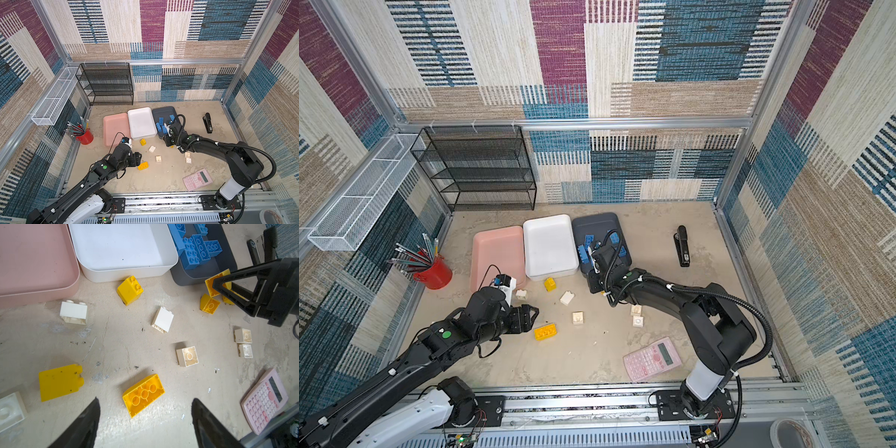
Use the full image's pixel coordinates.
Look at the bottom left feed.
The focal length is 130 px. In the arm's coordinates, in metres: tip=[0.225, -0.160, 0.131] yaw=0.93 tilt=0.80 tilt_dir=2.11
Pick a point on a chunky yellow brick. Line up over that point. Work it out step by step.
Chunky yellow brick: at (209, 287)
Where the gripper would land: (117, 384)
Offset right in the image ~ 0.154 m
Offset up in the image ~ 0.161 m
Image right, in the arm's axes = (cos(yaw), sin(yaw)) = (cos(0.93), sin(0.93)) = (0.598, 0.802)
Image up, in the arm's axes = (-sin(yaw), cos(yaw)) = (-0.802, 0.598)
Move = offset right * image right + offset up * image up = 0.154 * (0.598, 0.802) + 0.161 * (-0.802, 0.598) = (-0.037, 0.220) m
Goal = tip + move = (0.225, -0.160) + (-0.037, 0.220) = (0.188, 0.060) m
Distance to move = sqrt((-0.037)**2 + 0.220**2) = 0.223 m
Lined up before the move (within 0.02 m)? 0.223 >= 0.02, so no
